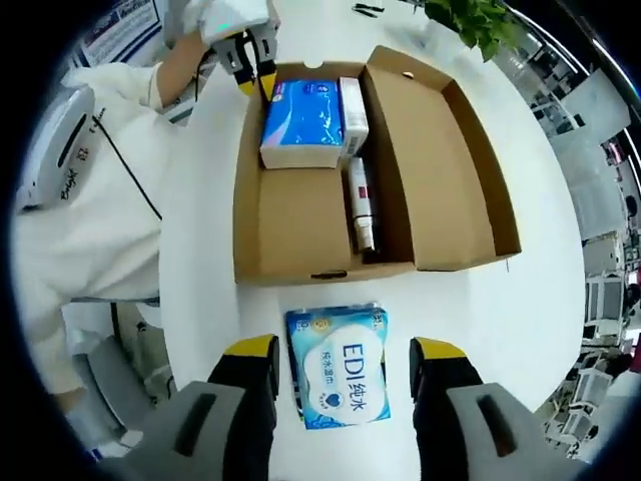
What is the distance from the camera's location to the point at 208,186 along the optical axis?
0.849ft

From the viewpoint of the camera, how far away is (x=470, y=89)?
1.309 ft

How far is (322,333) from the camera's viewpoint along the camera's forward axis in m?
0.180

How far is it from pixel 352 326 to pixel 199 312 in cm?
20.0

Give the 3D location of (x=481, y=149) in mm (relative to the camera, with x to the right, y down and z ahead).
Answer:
(206, -134, 227)

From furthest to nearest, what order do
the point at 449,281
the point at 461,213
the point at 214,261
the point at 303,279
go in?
the point at 449,281 > the point at 214,261 > the point at 461,213 > the point at 303,279

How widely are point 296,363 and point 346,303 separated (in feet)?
0.322

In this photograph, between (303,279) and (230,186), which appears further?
(230,186)

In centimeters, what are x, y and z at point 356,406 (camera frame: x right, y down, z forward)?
(1.9, 15.9, 16.2)

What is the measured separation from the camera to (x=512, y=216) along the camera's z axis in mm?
196

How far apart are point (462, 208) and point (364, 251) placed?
12.7 centimetres

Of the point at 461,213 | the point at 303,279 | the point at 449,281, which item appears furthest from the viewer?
the point at 449,281

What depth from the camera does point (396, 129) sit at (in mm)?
199

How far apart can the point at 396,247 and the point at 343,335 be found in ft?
0.321

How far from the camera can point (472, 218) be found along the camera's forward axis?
21.4 centimetres

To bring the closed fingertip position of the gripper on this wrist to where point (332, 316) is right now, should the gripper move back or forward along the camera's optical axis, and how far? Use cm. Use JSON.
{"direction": "forward", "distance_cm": 7.0}

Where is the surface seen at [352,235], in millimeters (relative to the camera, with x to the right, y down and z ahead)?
(20, -10, 263)

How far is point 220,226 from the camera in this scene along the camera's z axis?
251mm

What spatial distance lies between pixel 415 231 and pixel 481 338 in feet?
0.820

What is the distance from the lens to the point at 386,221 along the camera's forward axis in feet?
0.729

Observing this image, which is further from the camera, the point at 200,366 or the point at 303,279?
the point at 200,366

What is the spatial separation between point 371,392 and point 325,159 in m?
0.271

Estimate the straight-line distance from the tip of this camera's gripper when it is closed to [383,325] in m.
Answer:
0.079

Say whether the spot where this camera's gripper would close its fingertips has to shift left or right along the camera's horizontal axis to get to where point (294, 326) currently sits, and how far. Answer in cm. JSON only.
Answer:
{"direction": "left", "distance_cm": 5.0}

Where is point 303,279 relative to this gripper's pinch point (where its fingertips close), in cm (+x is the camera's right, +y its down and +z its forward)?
(-3.8, -2.7, 4.2)

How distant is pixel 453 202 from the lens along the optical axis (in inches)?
8.09

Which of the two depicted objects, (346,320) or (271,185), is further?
(271,185)
